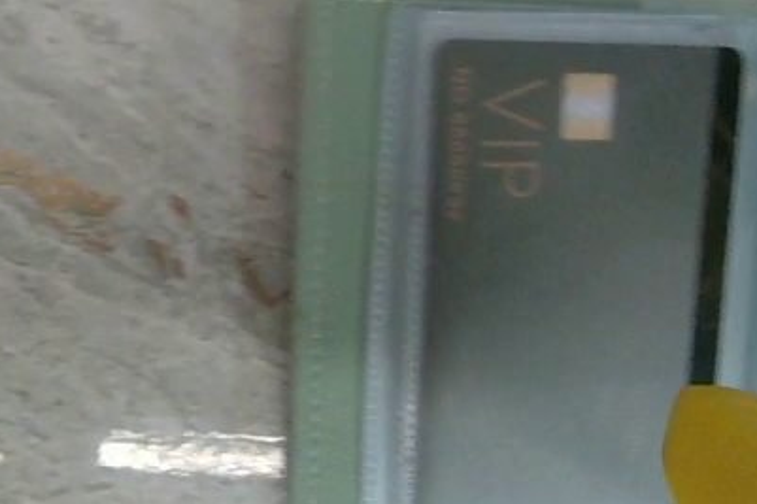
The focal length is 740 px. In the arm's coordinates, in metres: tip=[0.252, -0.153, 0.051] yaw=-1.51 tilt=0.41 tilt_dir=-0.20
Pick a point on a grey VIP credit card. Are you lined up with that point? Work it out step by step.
Grey VIP credit card: pixel (559, 301)
Spot straight below the gripper: (284, 344)
Offset right in the picture ≈ 0.047 m
Offset up in the picture ≈ 0.007 m
Picture right, in the arm's axes = (cos(yaw), sin(yaw)) = (cos(-1.51), sin(-1.51)) = (0.061, -0.998)
Picture up, in the arm's axes = (-sin(yaw), cos(yaw)) = (0.998, 0.061)
Move = offset right × picture right + offset up × picture up = 0.047 × (0.061, -0.998) + 0.007 × (0.998, 0.061) = (0.010, -0.046) m
Target = tip + move = (0.252, -0.153) + (0.010, -0.046) = (0.262, -0.199) m
Distance to move = √(0.010² + (-0.046)²) = 0.047 m
Lined up (within 0.02 m)? 0.047 ≥ 0.02, so no
